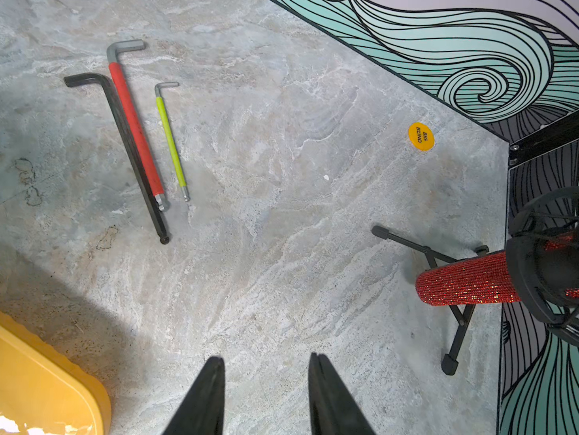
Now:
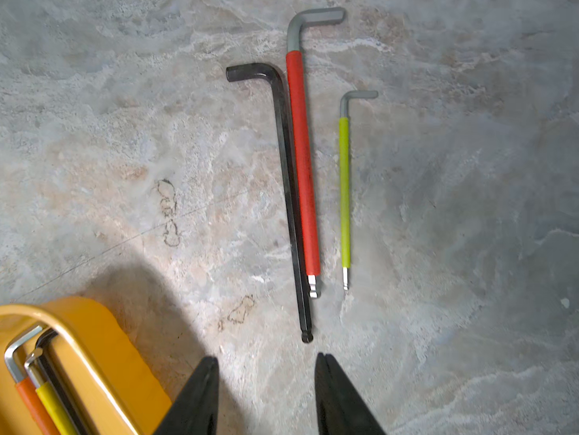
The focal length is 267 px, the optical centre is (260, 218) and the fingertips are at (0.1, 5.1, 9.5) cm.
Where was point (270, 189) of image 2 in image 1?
[115, 149]
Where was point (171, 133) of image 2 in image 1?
[23, 126]
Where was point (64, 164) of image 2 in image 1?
out of view
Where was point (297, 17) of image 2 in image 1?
[112, 45]
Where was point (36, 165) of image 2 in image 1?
out of view
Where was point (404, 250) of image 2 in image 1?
[222, 169]
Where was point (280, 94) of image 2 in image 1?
[110, 90]
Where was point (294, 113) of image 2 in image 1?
[122, 99]
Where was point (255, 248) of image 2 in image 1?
[110, 191]
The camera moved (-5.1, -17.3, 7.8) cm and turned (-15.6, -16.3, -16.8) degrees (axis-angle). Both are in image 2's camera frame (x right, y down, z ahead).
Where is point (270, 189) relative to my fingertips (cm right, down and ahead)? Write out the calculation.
Match in image 1: (115, 149)
Lens distortion: small
With the camera's turn undone = (115, 149) rotated by (15.6, 16.3, 16.8) degrees = (226, 44)
Parallax in y = 44 - 189 = -145 px
Pixels from centre = 44 - 218 = -174 px
Depth = (focal length · move down - pixels from centre · move ahead) / parallax = (267 · (-17.3) - (-174) · 7.8) / (-145) = (-4619.1 - (-1357.2)) / (-145) = -3261.9 / (-145) = 22.5 cm
Right of the camera ≈ 0.9 cm
Down from the camera ≈ -2.3 cm
Offset = (right, down, depth) - fingertips = (0.9, -2.3, 22.5) - (0.1, 5.1, 9.5) = (0.8, -7.4, 13.0) cm
Between the fingers? no
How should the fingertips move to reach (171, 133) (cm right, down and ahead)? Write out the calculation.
Match in image 1: (23, 126)
Lens distortion: small
With the camera's turn undone = (23, 126) rotated by (15.6, 16.3, 16.8) degrees = (151, 4)
Parallax in y = 4 - 133 = -129 px
Pixels from centre = 4 - 218 = -214 px
Depth = (focal length · move down - pixels from centre · move ahead) / parallax = (267 · (-17.3) - (-214) · 7.8) / (-129) = (-4619.1 - (-1669.2)) / (-129) = -2949.9 / (-129) = 22.9 cm
Right of the camera ≈ -7.7 cm
Down from the camera ≈ -6.7 cm
Offset = (right, down, depth) - fingertips = (-7.7, -6.7, 22.9) - (0.1, 5.1, 9.5) = (-7.8, -11.8, 13.4) cm
Between the fingers? no
